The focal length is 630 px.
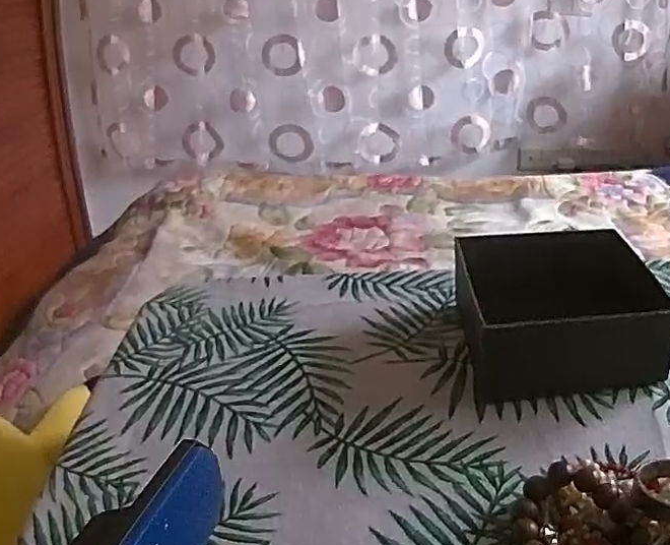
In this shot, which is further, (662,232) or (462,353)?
(662,232)

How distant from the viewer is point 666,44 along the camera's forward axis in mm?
1975

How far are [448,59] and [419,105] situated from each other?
0.637 ft

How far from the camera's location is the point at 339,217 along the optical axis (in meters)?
1.416

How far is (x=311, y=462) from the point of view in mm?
346

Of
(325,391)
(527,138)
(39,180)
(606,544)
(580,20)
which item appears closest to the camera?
(606,544)

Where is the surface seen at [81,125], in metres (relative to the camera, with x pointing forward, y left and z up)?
(2.246, 1.005, 0.549)

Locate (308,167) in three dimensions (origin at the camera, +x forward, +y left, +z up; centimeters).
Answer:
(229.2, 10.5, 38.4)

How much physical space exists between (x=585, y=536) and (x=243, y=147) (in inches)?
84.46

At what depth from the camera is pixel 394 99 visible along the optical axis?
2170 mm

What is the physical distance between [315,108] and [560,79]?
2.947ft

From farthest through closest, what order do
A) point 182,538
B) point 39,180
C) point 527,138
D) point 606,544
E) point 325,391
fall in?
point 527,138 → point 39,180 → point 325,391 → point 606,544 → point 182,538

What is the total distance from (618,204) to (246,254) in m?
0.864

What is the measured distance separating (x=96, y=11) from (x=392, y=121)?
3.921 ft

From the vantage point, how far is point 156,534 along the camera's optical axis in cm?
9.2

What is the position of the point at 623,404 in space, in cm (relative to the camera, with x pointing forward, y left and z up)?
(35.3, -17.7, -8.4)

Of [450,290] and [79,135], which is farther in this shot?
[79,135]

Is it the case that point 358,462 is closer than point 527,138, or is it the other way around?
point 358,462

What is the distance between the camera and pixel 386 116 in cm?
220.0

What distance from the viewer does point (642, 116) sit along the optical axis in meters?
2.101

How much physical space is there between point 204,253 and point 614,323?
1004 mm

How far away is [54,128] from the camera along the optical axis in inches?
49.68

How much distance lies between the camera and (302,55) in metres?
2.116
